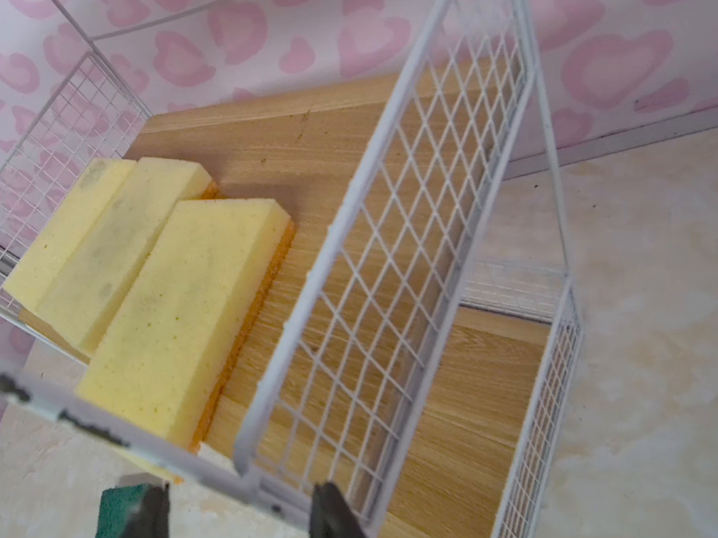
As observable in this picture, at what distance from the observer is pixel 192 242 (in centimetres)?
21.1

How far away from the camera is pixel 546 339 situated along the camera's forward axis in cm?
40.9

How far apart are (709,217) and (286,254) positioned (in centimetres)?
35.5

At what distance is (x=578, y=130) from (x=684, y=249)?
144mm

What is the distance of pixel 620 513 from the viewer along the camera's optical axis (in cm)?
35.3

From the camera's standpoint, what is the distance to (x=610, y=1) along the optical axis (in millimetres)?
408

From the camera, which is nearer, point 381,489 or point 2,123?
point 381,489

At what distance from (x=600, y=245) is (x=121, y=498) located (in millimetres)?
504

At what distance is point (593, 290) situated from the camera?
427 millimetres

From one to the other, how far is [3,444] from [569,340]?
0.74 meters

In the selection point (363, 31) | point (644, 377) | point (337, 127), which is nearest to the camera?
point (337, 127)

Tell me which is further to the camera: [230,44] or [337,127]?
[230,44]

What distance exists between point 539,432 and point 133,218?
30.1cm

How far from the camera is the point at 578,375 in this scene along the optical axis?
40.0cm

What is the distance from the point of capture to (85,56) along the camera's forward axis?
385 mm

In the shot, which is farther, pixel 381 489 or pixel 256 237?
pixel 256 237

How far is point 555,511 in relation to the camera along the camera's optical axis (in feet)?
1.19

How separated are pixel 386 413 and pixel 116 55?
44.3 cm

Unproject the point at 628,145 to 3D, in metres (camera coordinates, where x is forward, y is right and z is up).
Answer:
(0.490, 0.228, 0.106)

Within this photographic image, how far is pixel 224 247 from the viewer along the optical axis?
8.00 inches

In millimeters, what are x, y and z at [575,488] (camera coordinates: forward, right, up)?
(367, 135, -135)

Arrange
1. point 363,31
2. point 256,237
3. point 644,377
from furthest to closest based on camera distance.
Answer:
point 363,31, point 644,377, point 256,237

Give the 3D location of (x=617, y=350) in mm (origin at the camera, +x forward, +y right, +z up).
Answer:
(400, 176, -53)
